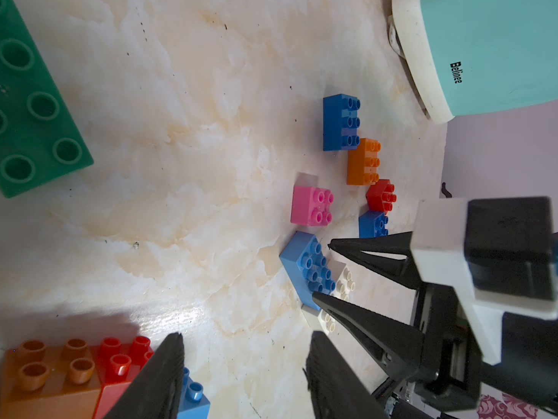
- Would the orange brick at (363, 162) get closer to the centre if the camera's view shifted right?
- Yes
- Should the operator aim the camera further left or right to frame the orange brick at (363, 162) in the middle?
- Right
